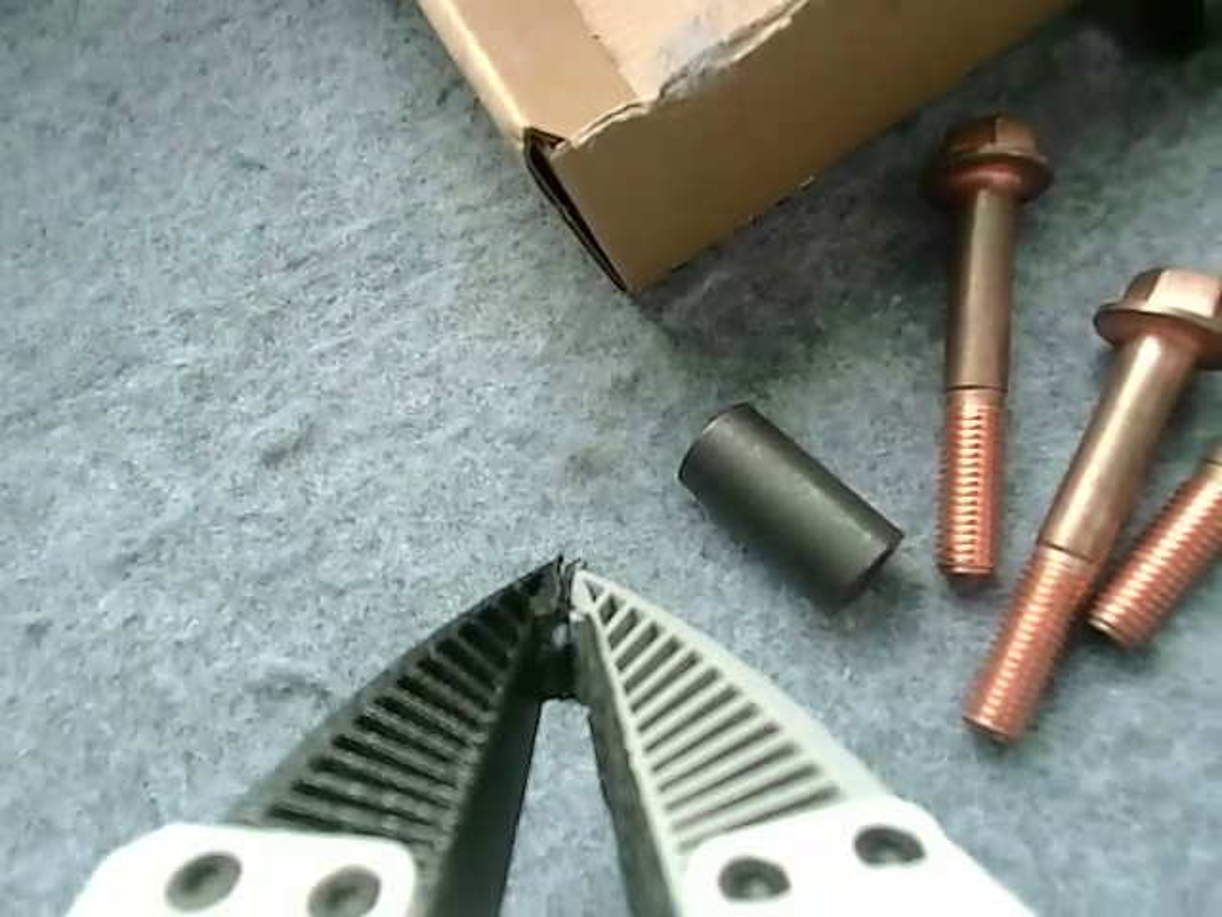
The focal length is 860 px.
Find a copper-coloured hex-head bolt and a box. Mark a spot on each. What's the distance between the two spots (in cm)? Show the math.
Copper-coloured hex-head bolt: at (1165, 329), depth ≈ 12.5 cm
Box: at (663, 119), depth ≈ 12.4 cm
Difference across the image ≈ 7.9 cm
Depth difference = 12.5 − 12.4 = 0.1 cm
Distance = √(difference across the image² + depth difference²) = √(7.9² + 0.1²) = 7.9 cm
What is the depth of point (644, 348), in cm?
16.4
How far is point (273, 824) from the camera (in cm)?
8.1
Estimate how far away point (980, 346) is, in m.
0.137
